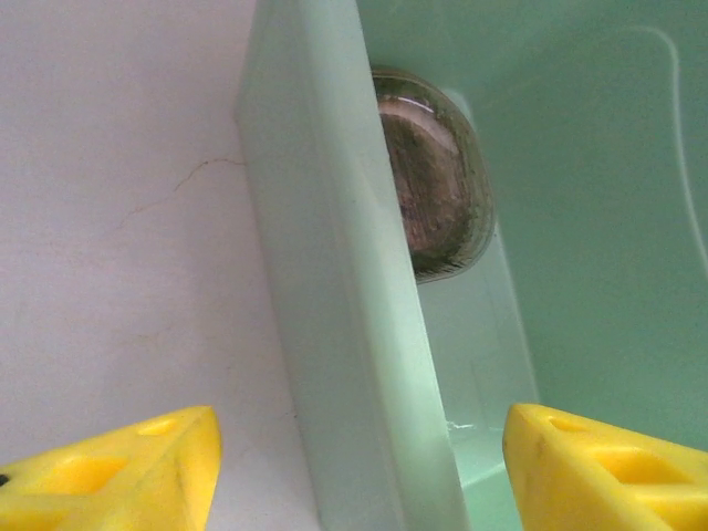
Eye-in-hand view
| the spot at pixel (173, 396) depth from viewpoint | 24.6cm. |
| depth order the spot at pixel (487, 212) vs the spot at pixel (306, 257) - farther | The spot at pixel (487, 212). |
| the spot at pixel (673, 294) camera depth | 26.5cm. |
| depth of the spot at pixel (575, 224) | 31.0cm. |
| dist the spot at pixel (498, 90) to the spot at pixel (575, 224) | 12.1cm. |
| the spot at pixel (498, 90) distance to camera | 34.1cm. |
